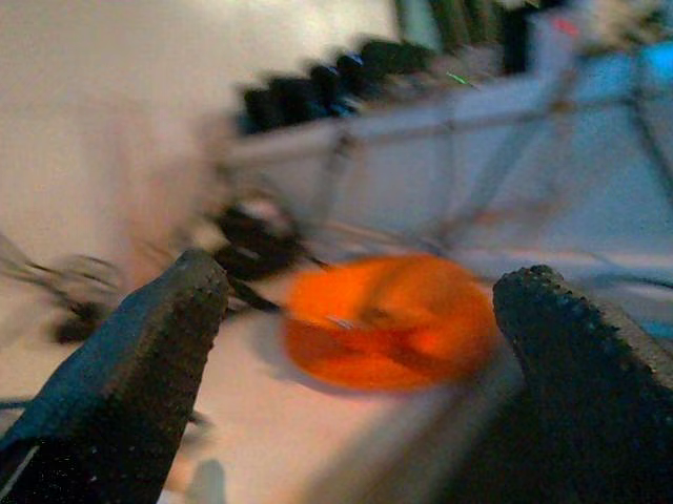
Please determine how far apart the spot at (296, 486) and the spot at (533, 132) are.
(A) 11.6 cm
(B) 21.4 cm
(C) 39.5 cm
C
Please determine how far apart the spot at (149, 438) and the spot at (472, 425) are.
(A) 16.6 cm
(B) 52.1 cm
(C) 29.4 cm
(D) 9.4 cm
C
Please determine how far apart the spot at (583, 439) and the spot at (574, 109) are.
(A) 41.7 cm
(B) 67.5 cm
A
